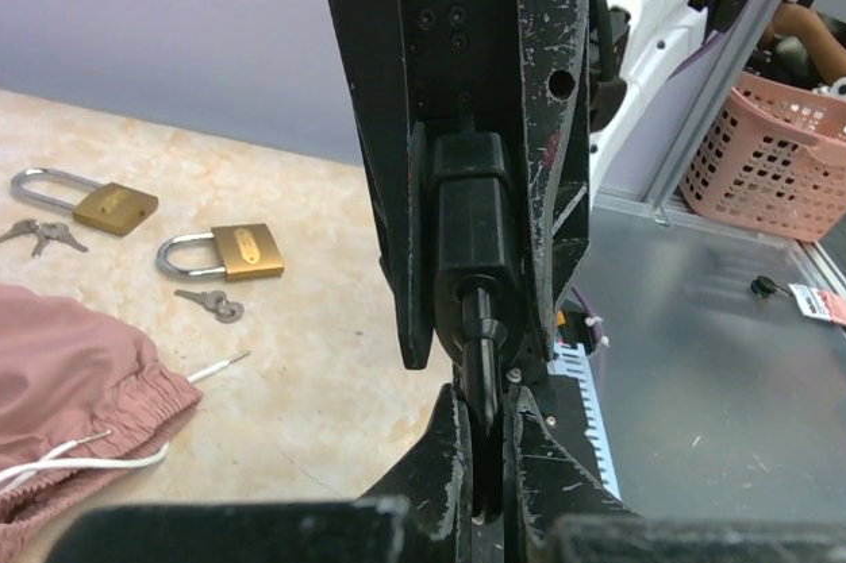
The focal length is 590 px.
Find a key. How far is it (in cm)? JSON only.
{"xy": [22, 228], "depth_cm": 49.1}
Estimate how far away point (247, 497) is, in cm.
38.6
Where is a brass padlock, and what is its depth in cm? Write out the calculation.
Position in the image: (114, 208)
Opposite edges: (13, 178), (147, 218)
Size in pixels = sqrt((147 - 13)**2 + (218 - 178)**2) = 140 px
Physical size ~ 12.3 cm
Depth = focal length * physical size / size in pixels = 590 * 12.3 / 140 = 51.8 cm
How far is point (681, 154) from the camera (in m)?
0.81
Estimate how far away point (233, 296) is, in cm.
50.9
